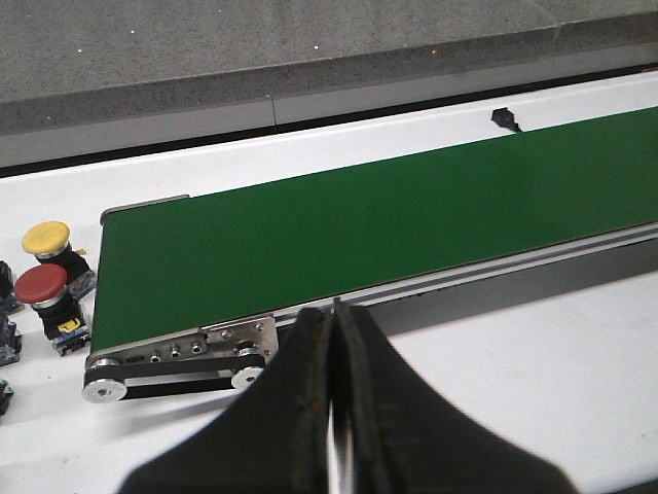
lens-to-spot at x=259, y=27 distance	26.3 inches
the spot at x=231, y=418 depth (from camera)	2.8 inches
less depth (the spot at x=306, y=181 vs the spot at x=100, y=127)	the spot at x=306, y=181
the spot at x=151, y=312 depth estimate	14.8 inches
the spot at x=462, y=82 z-depth	26.6 inches
est. distance the spot at x=377, y=282 to the spot at x=462, y=82	15.6 inches
camera range to the spot at x=377, y=282	15.2 inches
measured distance the spot at x=259, y=27 to the spot at x=306, y=181	11.8 inches
